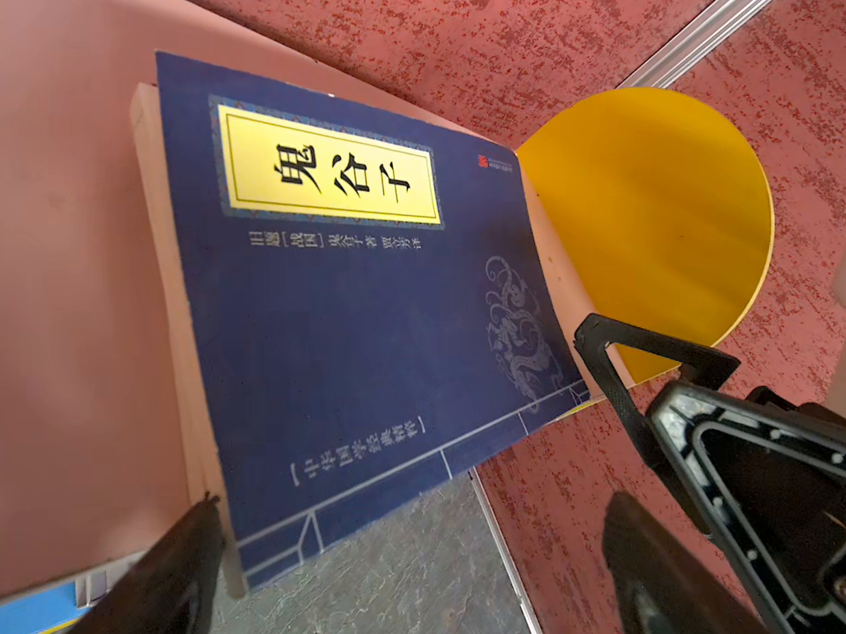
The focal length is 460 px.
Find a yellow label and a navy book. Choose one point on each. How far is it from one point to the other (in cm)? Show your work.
Yellow label: at (298, 169), depth ≈ 14.8 cm
Navy book: at (375, 337), depth ≈ 14.7 cm
Difference in the image plane ≈ 5.6 cm
Depth difference = 14.8 - 14.7 = 0.1 cm
Straight-line distance = √(difference in the image plane² + depth difference²) = √(5.6² + 0.1²) = 5.6 cm
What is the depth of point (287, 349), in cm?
12.3
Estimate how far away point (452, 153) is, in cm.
21.7
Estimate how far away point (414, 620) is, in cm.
56.3
